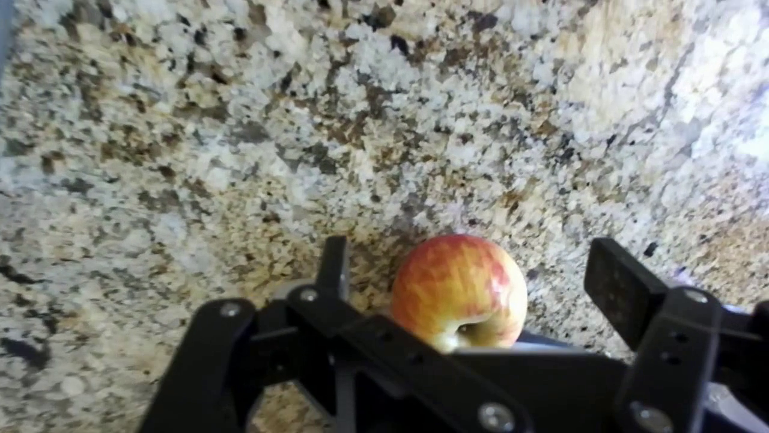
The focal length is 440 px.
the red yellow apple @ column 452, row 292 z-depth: 23.9 cm
